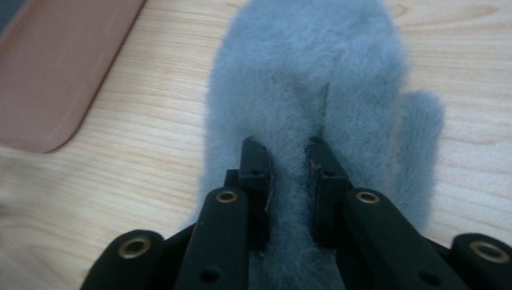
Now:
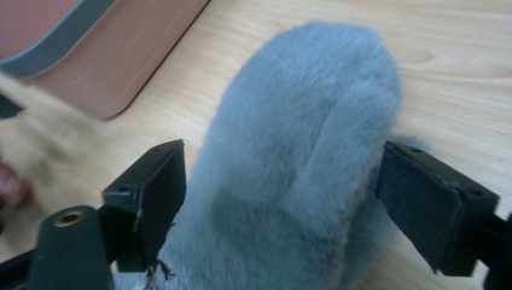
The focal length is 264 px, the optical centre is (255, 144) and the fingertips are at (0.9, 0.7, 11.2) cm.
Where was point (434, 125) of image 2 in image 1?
[431, 76]
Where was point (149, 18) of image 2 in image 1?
[81, 18]
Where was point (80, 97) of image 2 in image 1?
[9, 128]
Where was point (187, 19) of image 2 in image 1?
[128, 16]
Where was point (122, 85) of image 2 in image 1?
[64, 104]
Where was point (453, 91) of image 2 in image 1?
[439, 39]
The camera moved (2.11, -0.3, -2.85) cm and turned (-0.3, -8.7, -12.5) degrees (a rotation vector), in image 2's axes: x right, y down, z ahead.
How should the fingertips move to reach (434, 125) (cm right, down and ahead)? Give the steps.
In image 1: (431, 76)
Lens distortion: small
Corrected for the turn = (431, 76) rotated by (0.3, 8.7, 12.5) degrees = (509, 115)
Parallax in x = 509 − 434 = 75 px
Pixels from centre = 509 − 255 = 254 px
Depth = (focal length × move right − pixels from centre × move ahead) / parallax = (264 × 2.11 − 254 × (-2.85)) / 75 = (557.04 − (-723.9)) / 75 = 1280.94 / 75 = 17.1 cm
Right of the camera = (x − centre x) × depth / focal length = (434 − 255) × 17.1 / 264 = 11.6 cm
Down from the camera = (y − centre y) × depth / focal length = (125 − 144) × 17.1 / 264 = -1.2 cm
From the fingertips = (right, down, depth) − fingertips = (11.6, -1.2, 17.1) − (0.9, 0.7, 11.2) = (10.7, -1.9, 5.9) cm
If I closed now, would that point be between the fingertips? no
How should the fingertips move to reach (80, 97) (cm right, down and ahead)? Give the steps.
In image 1: (9, 128)
Lens distortion: small
Corrected for the turn = (9, 128) rotated by (0.3, 8.7, 12.5) degrees = (83, 86)
Parallax in y = 86 − 97 = -11 px
Pixels from centre = 86 − 144 = -58 px
Depth = (focal length × move down − pixels from centre × move ahead) / parallax = (264 × (-0.3) − (-58) × (-2.85)) / (-11) = (-79.2 − 165.3) / (-11) = -244.5 / (-11) = 22.2 cm
Right of the camera ≈ -14.9 cm
Down from the camera ≈ -4.0 cm
From the fingertips = (right, down, depth) − fingertips = (-14.9, -4.0, 22.2) − (0.9, 0.7, 11.2) = (-15.8, -4.7, 11.0) cm
If I closed now, would that point be between the fingertips? no
